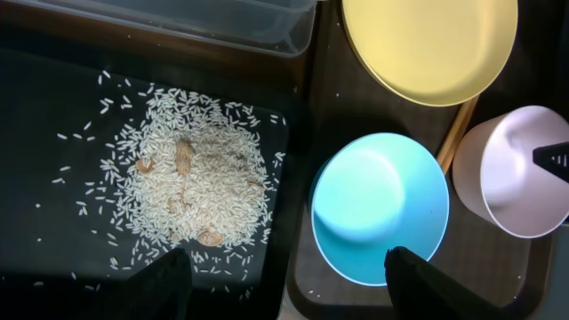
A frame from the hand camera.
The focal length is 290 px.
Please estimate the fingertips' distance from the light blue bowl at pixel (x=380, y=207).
~193 mm
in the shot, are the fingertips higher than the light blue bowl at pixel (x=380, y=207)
no
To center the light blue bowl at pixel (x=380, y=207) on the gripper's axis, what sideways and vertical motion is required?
right by 87 mm and down by 85 mm
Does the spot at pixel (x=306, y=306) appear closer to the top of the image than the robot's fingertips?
no
